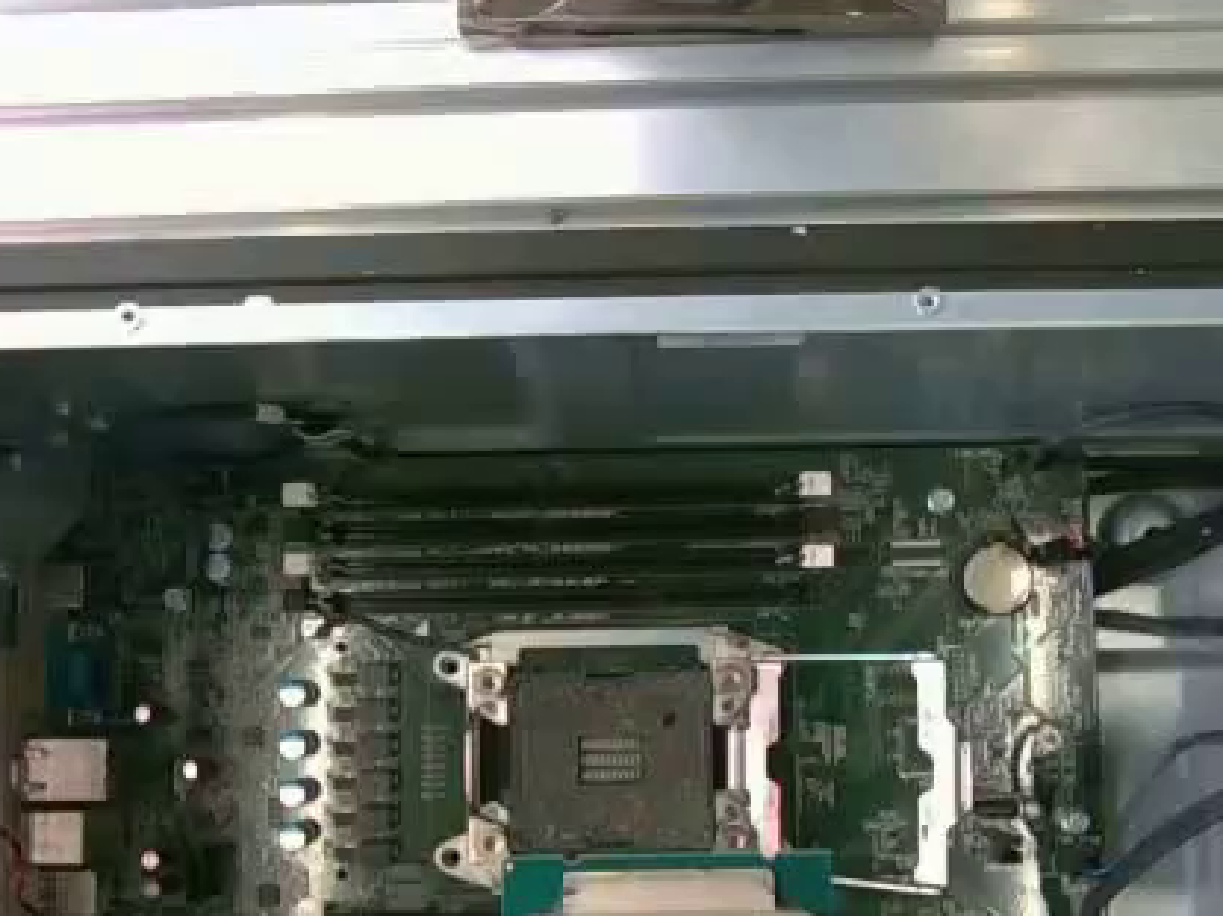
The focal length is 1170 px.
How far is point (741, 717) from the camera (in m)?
0.336
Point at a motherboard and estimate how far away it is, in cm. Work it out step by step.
Pixel: (299, 640)
Edge pixels: (108, 785), (1092, 774)
Span in the image = √((1092 − 108)² + (785 − 774)²) = 984 px
Actual span ≈ 28.3 cm
Distance from the camera = focal length × actual span ÷ span in the image = 1170 × 28.3 ÷ 984 = 33.6 cm
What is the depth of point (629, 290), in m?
0.201
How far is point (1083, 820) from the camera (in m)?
0.337
